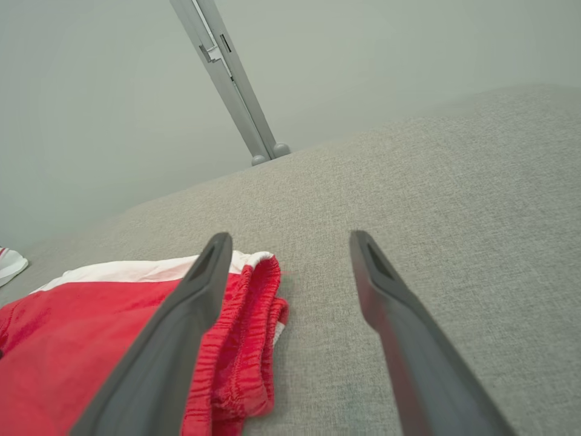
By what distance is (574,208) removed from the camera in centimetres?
18.9

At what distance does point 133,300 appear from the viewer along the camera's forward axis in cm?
23.7

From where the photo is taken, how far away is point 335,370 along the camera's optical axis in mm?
164

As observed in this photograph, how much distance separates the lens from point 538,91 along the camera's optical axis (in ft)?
1.026

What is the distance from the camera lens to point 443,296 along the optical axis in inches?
6.86

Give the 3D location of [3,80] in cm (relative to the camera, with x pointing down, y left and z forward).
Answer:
(-29.9, 62.3, 59.6)

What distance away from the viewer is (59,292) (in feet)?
0.878

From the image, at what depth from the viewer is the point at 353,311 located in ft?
0.610

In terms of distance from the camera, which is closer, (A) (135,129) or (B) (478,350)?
(B) (478,350)

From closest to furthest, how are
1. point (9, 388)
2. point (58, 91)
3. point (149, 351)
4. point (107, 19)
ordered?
point (149, 351) → point (9, 388) → point (107, 19) → point (58, 91)

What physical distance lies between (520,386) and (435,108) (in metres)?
0.316

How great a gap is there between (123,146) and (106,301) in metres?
0.572

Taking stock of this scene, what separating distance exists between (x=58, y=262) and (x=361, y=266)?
0.457 meters

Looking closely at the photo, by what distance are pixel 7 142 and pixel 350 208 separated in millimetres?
881

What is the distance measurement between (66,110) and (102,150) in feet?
0.364

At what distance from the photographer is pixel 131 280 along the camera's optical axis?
0.867ft

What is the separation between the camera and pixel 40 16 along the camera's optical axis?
525 millimetres

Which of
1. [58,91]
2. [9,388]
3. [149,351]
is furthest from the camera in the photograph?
[58,91]

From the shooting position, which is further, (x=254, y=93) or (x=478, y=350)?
(x=254, y=93)

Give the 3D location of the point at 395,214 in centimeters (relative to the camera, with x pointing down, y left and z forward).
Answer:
(-0.3, -8.3, 23.5)

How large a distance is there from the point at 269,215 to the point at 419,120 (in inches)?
8.40

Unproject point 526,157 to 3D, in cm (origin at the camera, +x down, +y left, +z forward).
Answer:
(-4.9, -18.9, 23.8)

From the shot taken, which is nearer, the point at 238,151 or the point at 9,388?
the point at 9,388
